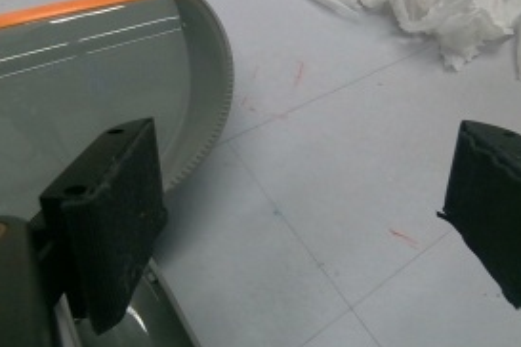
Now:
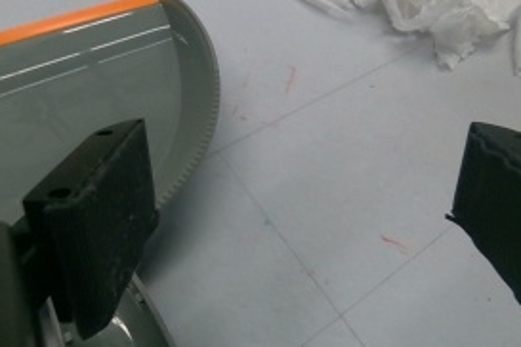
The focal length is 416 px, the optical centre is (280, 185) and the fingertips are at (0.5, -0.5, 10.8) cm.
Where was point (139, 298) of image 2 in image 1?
[152, 278]
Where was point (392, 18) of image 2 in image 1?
[399, 19]
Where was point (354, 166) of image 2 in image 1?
[362, 161]
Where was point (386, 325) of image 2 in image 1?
[396, 318]
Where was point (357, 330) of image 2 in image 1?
[368, 323]
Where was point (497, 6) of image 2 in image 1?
[501, 12]
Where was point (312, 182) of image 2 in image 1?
[321, 174]
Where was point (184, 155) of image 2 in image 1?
[194, 143]
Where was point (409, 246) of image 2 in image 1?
[418, 241]
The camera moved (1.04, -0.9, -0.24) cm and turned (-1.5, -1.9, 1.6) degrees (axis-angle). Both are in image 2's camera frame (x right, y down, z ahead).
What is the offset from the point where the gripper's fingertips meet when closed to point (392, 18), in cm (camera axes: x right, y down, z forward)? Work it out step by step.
Match in image 1: (399, 19)
Lens distortion: small
Corrected for the turn = (399, 19) rotated by (1.5, 1.9, -1.6) degrees = (411, 1)
Parallax in x = 411 - 392 = 19 px
Pixels from centre = 411 - 280 = 131 px
Depth = (focal length * move right - pixels from centre * move ahead) / parallax = (416 * 1.04 - 131 * (-0.24)) / 19 = (432.64 - (-31.44)) / 19 = 464.08 / 19 = 24.4 cm
Right of the camera = (x - centre x) * depth / focal length = (392 - 280) * 24.4 / 416 = 6.6 cm
Down from the camera = (y - centre y) * depth / focal length = (18 - 185) * 24.4 / 416 = -9.8 cm
Offset = (right, down, depth) - fingertips = (6.6, -9.8, 24.4) - (0.5, -0.5, 10.8) = (6.1, -9.3, 13.6) cm
Between the fingers? no
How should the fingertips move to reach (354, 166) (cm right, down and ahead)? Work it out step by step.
Match in image 1: (362, 161)
Lens distortion: small
Corrected for the turn = (362, 161) rotated by (1.5, 1.9, -1.6) degrees = (376, 147)
Parallax in x = 376 - 354 = 22 px
Pixels from centre = 376 - 280 = 96 px
Depth = (focal length * move right - pixels from centre * move ahead) / parallax = (416 * 1.04 - 96 * (-0.24)) / 22 = (432.64 - (-23.04)) / 22 = 455.68 / 22 = 20.7 cm
Right of the camera = (x - centre x) * depth / focal length = (354 - 280) * 20.7 / 416 = 3.7 cm
Down from the camera = (y - centre y) * depth / focal length = (166 - 185) * 20.7 / 416 = -0.9 cm
Offset = (right, down, depth) - fingertips = (3.7, -0.9, 20.7) - (0.5, -0.5, 10.8) = (3.2, -0.4, 9.9) cm
Between the fingers? no
